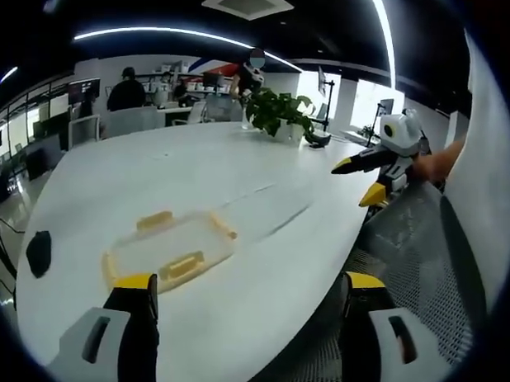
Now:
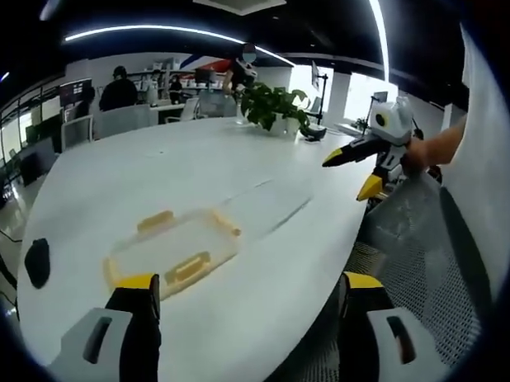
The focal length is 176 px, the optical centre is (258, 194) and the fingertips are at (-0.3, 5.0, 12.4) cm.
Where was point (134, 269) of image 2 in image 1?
[132, 267]
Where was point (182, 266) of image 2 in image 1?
[176, 264]
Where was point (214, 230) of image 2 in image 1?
[211, 232]
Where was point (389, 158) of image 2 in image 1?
[394, 168]
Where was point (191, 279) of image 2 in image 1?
[185, 277]
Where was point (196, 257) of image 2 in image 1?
[191, 256]
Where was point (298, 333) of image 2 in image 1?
[289, 335]
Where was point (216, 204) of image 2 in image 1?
[215, 207]
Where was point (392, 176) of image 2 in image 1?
[396, 185]
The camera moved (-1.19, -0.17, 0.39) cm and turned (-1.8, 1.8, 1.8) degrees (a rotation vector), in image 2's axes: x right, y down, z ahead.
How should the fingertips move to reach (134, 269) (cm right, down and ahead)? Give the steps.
In image 1: (132, 267)
Lens distortion: too large to triangulate
Estimated depth ≈ 16.5 cm
Right of the camera ≈ -15.7 cm
Down from the camera ≈ 9.5 cm
Offset = (right, down, depth) - fingertips = (-15.7, 9.5, 16.5) - (-0.3, 5.0, 12.4) = (-15.4, 4.5, 4.1) cm
Would closing now pinch that exact spot? no
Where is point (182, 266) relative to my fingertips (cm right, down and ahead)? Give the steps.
In image 1: (176, 264)
Lens distortion: too large to triangulate
Estimated depth ≈ 15.8 cm
Right of the camera ≈ -7.9 cm
Down from the camera ≈ 7.5 cm
Offset = (right, down, depth) - fingertips = (-7.9, 7.5, 15.8) - (-0.3, 5.0, 12.4) = (-7.6, 2.5, 3.4) cm
Would closing now pinch that exact spot? no
